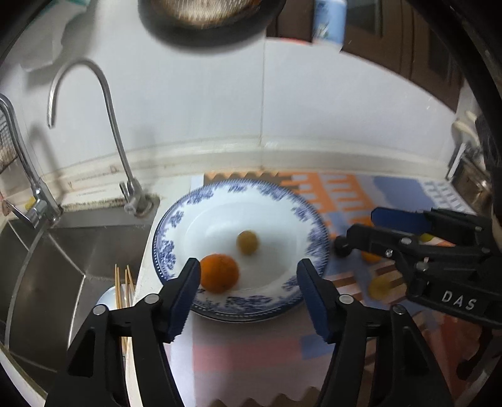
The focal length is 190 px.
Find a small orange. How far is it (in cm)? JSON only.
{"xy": [218, 269], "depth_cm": 16.7}
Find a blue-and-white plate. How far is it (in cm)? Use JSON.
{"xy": [204, 224], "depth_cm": 25.3}
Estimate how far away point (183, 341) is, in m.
0.147
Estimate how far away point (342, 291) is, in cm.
18.6
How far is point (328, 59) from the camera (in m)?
0.231
